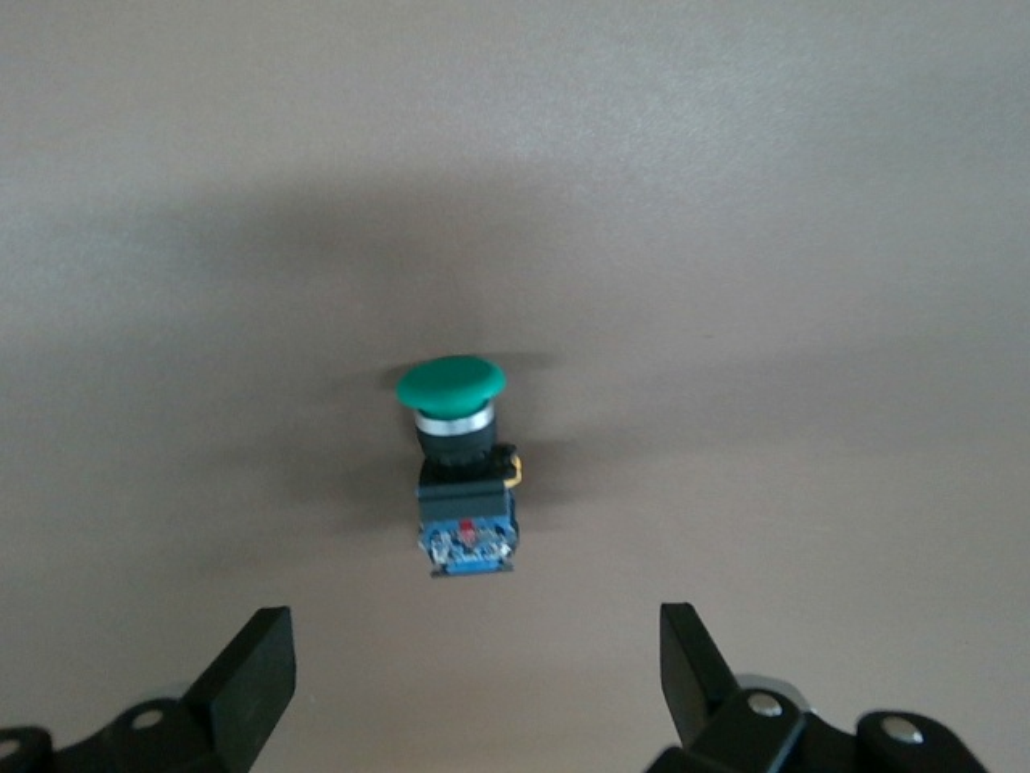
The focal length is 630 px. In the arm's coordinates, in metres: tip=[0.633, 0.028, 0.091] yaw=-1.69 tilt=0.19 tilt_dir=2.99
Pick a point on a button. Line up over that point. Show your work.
Button: at (459, 467)
Spot straight below the gripper: (487, 504)
Offset right in the picture ≈ -0.009 m
Offset up in the picture ≈ 0.012 m
Picture right, in the arm's axes = (cos(yaw), sin(yaw)) = (cos(-1.69), sin(-1.69)) = (-0.119, -0.993)
Picture up, in the arm's axes = (-sin(yaw), cos(yaw)) = (0.993, -0.119)
Move = offset right · picture right + offset up · picture up = -0.009 · (-0.119, -0.993) + 0.012 · (0.993, -0.119) = (0.013, 0.008) m
New position = tip + move = (0.633, 0.028) + (0.013, 0.008) = (0.646, 0.036) m
Length of the move = √(0.013² + 0.008²) = 0.015 m
Already lined up (within 0.02 m)? 0.015 < 0.02, so yes
